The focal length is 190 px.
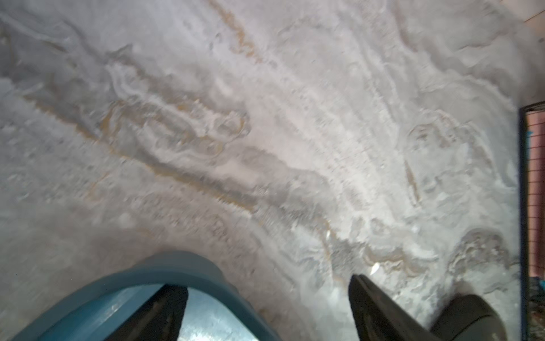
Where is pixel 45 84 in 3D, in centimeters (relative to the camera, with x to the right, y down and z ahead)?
(-14.0, -5.4, 12.1)

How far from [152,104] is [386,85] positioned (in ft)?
0.722

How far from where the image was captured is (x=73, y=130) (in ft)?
0.405

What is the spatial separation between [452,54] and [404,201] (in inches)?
7.23

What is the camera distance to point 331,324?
0.169m

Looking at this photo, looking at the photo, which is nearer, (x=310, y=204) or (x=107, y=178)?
(x=107, y=178)

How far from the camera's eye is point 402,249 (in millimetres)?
196

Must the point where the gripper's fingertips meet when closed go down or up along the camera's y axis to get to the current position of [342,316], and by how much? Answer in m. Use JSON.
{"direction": "down", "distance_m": 0.070}

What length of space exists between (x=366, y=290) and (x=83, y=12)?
226mm

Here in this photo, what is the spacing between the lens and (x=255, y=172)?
0.510ft

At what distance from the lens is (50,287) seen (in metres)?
0.116

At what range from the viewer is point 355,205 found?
0.182 meters

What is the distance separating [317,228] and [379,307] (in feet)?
0.324

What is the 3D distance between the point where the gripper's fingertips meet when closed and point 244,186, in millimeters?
73

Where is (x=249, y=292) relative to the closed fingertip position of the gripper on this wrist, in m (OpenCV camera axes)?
(-0.014, 0.036, 0.053)

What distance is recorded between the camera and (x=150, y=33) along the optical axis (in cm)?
13.9

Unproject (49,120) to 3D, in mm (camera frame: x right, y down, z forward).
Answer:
(-138, -32, 120)

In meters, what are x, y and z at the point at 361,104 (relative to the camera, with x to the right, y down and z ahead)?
(0.093, -0.065, 0.189)

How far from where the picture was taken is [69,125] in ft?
0.403

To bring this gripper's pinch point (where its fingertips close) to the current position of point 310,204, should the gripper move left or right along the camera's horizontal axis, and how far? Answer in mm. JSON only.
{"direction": "right", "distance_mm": 37}

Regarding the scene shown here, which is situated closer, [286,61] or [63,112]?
[63,112]

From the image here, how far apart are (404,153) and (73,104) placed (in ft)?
0.932

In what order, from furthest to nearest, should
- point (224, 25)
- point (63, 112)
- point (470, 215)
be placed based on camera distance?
point (470, 215), point (224, 25), point (63, 112)

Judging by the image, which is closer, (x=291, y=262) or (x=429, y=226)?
(x=291, y=262)

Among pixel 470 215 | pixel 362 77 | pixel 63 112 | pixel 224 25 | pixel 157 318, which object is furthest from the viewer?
pixel 470 215

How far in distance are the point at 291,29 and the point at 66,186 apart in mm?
202

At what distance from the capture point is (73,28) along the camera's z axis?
0.126 m
